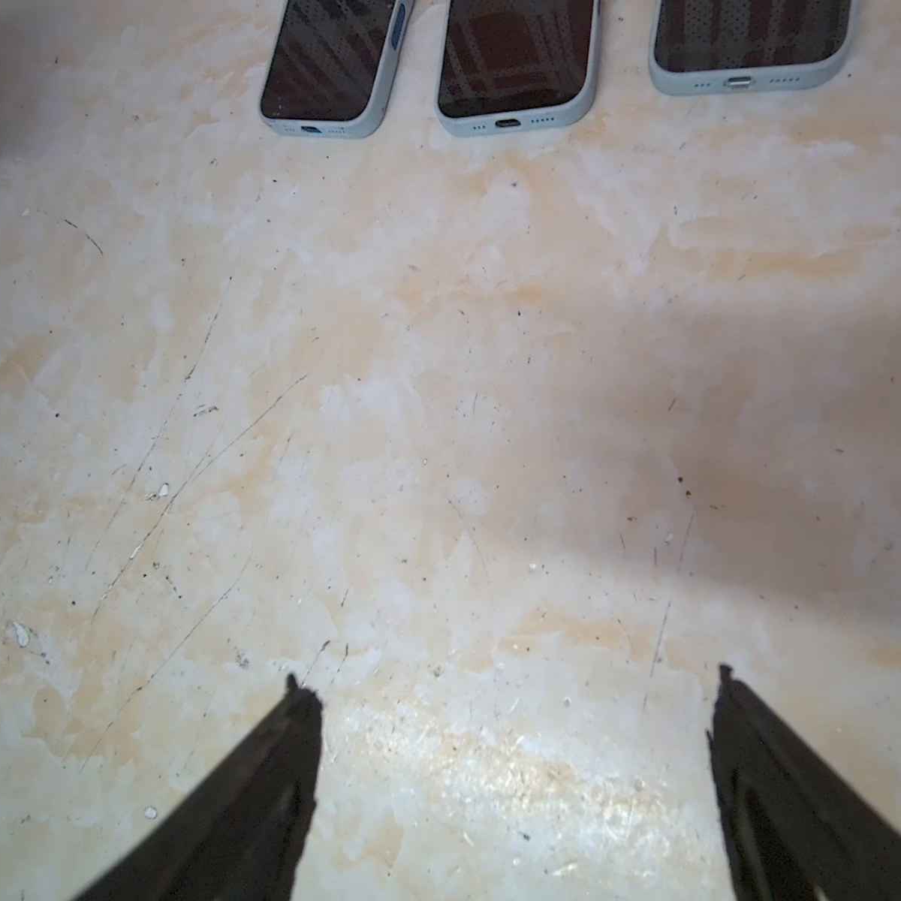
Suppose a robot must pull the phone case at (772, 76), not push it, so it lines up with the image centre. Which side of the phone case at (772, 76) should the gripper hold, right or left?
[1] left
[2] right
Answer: [1]
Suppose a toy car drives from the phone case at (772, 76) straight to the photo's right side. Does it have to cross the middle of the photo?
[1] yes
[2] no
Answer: [2]
